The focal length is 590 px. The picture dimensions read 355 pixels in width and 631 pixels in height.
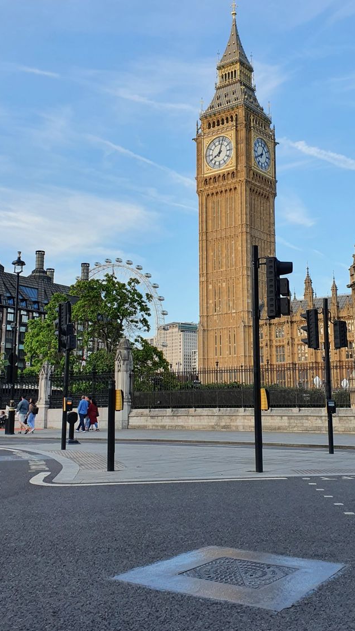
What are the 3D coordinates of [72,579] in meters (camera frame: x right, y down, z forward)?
(-0.73, 1.83, 4.19)

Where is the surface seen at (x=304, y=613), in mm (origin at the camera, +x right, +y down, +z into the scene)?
(725, 1706, 3425)

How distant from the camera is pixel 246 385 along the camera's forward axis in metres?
32.0

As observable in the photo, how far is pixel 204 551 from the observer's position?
4.90m

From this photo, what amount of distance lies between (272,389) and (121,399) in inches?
791

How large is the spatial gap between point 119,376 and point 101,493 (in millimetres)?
23060

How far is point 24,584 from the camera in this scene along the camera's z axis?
4.09m

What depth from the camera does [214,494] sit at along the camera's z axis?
805cm

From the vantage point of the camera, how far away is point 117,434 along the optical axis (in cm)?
2725

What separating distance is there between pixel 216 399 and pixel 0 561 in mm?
26153

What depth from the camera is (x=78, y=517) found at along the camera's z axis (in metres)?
6.43

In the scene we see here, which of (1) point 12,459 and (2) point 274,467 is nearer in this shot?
(2) point 274,467

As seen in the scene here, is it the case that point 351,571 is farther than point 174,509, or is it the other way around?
point 174,509

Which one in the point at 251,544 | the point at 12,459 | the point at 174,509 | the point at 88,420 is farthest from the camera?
the point at 88,420

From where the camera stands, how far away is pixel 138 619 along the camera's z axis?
3.36 metres

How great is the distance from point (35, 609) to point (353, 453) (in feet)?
46.2

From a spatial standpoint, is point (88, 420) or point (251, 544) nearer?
point (251, 544)

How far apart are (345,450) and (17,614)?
605 inches

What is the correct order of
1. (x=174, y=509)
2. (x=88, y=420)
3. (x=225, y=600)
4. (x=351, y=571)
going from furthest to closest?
(x=88, y=420)
(x=174, y=509)
(x=351, y=571)
(x=225, y=600)

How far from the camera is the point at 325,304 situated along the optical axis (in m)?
17.2

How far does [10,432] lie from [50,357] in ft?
52.3

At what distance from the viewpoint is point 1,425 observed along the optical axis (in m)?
33.8

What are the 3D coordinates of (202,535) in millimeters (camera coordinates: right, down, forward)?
(231, 2024, 5494)
